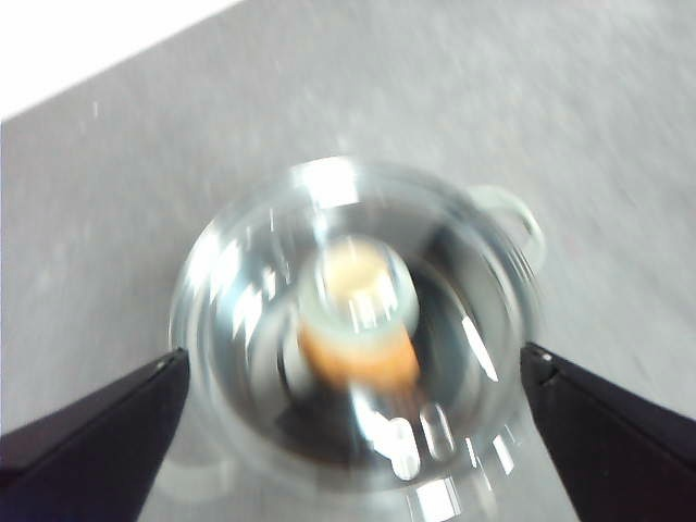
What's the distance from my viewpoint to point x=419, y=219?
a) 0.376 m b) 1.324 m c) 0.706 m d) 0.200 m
a)
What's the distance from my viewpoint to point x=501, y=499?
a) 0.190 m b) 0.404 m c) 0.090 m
b)
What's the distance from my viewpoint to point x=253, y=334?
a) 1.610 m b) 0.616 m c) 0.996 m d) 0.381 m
d)
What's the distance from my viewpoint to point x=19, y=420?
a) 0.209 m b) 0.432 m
b)
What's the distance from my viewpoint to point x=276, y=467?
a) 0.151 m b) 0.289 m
b)
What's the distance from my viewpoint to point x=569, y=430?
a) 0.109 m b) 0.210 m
a)
